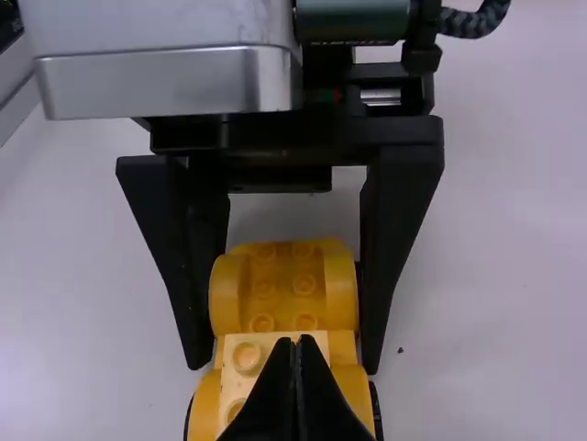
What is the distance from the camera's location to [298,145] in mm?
108

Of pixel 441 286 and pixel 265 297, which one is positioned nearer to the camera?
pixel 265 297

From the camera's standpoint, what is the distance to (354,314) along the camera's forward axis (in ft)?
0.414

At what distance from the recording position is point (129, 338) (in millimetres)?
158

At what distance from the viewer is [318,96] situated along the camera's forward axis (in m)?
0.109

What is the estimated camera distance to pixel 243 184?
155mm

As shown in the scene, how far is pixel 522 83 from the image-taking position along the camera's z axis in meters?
0.238

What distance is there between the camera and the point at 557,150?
0.652ft

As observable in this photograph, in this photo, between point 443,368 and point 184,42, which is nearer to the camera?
point 184,42

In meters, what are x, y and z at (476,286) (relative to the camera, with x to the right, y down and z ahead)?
(0.079, 0.027, 0.156)

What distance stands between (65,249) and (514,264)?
0.224 metres

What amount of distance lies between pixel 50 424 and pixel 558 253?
8.90 inches

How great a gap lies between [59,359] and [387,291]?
143 millimetres

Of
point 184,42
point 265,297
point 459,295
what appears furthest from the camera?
point 459,295

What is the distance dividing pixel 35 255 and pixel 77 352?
0.069 meters

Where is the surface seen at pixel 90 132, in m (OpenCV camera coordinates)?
(-0.146, -0.065, 0.254)

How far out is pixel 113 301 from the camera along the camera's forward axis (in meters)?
0.170

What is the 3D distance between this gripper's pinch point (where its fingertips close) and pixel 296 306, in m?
0.037

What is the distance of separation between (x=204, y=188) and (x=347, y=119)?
2.51 inches

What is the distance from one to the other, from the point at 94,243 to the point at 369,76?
16.4 centimetres

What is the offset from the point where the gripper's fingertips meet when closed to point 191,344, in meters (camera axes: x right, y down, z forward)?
(-0.038, 0.008, 0.034)

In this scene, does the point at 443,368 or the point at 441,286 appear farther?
the point at 441,286

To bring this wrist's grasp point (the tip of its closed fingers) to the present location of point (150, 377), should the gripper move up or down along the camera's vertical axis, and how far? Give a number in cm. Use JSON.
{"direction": "down", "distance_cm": 2.8}

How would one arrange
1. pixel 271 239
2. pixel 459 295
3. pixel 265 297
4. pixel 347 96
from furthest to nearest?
pixel 271 239
pixel 459 295
pixel 265 297
pixel 347 96

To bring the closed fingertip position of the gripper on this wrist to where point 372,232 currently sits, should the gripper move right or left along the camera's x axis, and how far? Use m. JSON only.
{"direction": "right", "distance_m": 0.024}

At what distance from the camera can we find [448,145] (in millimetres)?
210

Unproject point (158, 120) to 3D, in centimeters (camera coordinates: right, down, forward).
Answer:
(-4.6, -3.5, 12.0)
